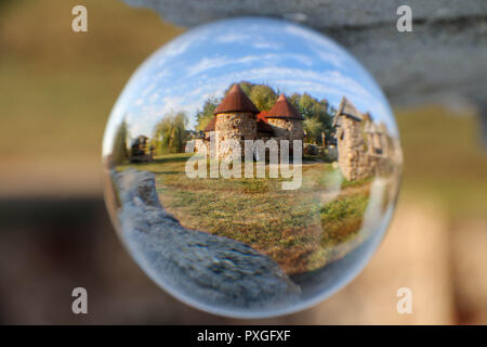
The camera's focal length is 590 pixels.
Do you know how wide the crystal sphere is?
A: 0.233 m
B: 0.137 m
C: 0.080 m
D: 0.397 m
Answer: C
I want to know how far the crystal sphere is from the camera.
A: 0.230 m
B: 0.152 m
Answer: B
